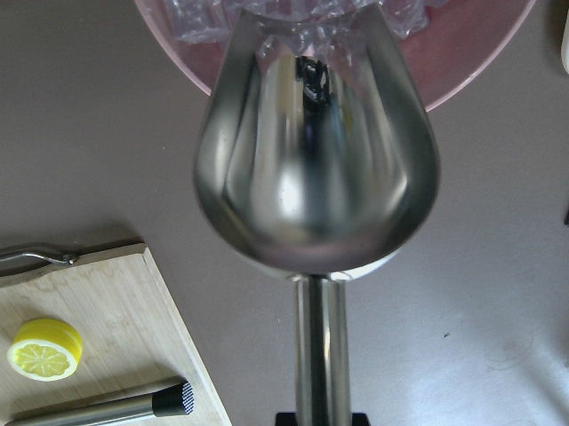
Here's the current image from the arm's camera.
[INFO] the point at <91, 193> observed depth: 330 millimeters.
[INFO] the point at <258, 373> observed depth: 464 millimeters.
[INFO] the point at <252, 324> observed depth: 423 millimeters.
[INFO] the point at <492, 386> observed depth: 520 millimeters.
